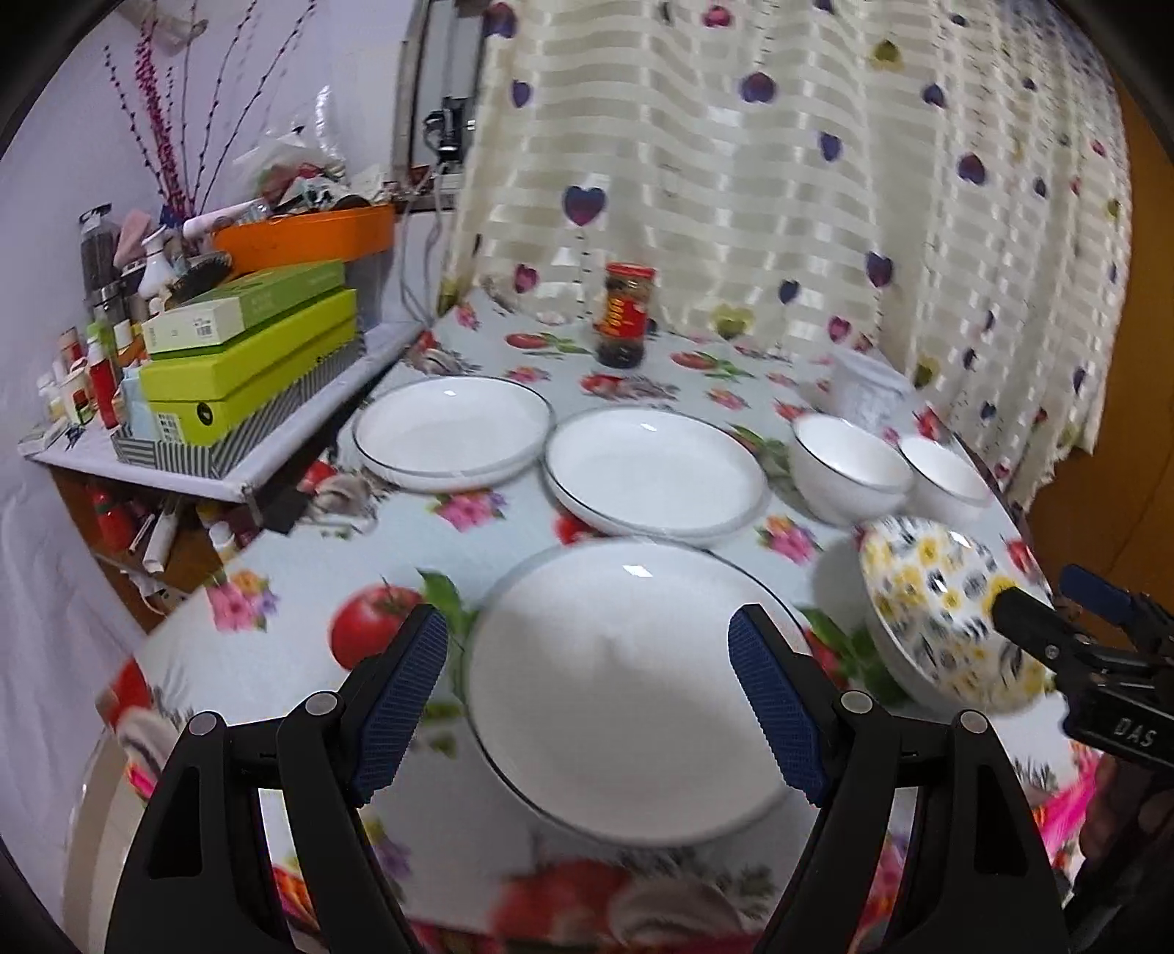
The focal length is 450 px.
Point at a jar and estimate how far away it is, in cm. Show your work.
Position in the image: (622, 317)
Endpoints: (602, 313), (648, 319)
Apparent size = √((648 - 602)² + (319 - 313)²) = 46 px
Real size ≈ 5.9 cm
Depth = focal length × real size / apparent size = 450 × 5.9 / 46 = 57.7 cm
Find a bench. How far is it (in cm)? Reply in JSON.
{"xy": [294, 644], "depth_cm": 21.2}
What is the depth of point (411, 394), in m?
0.410
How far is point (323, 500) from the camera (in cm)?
31.4
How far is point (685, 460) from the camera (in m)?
0.402
